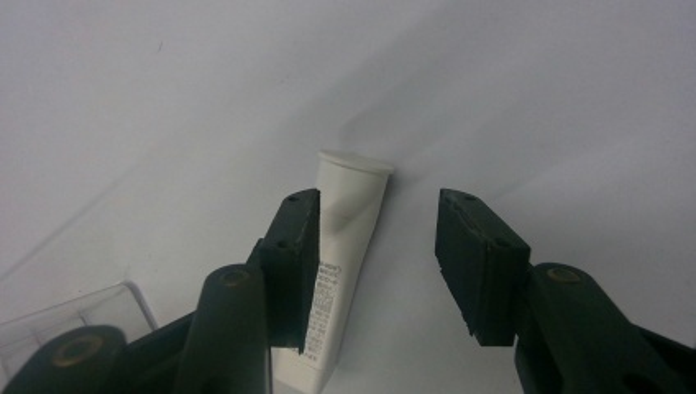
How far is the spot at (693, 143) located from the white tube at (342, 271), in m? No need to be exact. Around 0.11 m.
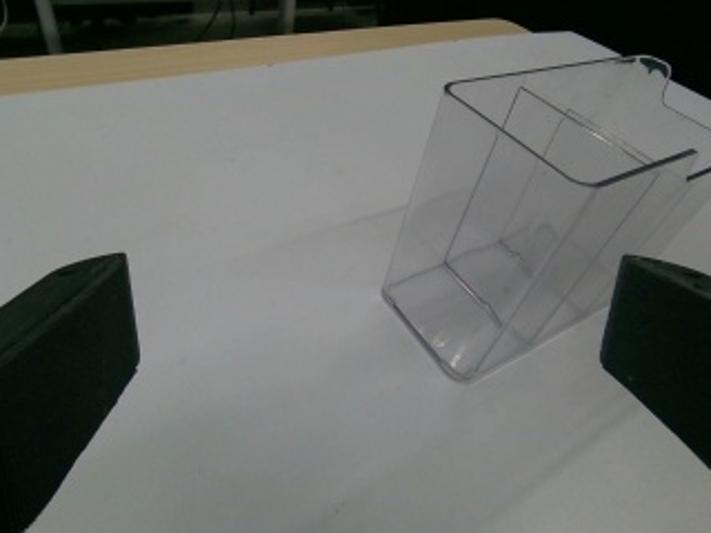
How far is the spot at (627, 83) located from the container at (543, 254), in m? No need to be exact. Around 0.12 m.
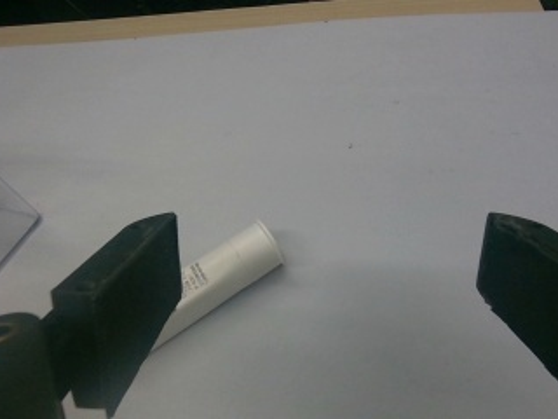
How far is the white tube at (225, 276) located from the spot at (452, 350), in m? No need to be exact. Around 0.10 m.
